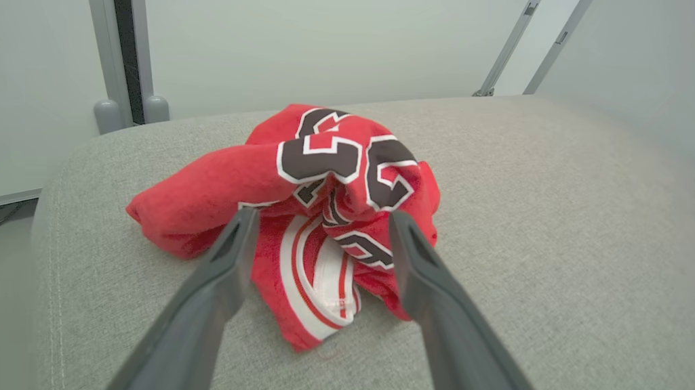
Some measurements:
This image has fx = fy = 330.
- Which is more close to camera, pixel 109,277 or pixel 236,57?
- pixel 109,277
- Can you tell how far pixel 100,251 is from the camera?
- around 21.1 cm
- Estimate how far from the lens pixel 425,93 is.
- around 103.0 cm
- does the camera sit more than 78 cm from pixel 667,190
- nope
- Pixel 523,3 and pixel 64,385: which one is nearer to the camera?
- pixel 64,385
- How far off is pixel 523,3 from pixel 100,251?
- around 122.4 cm
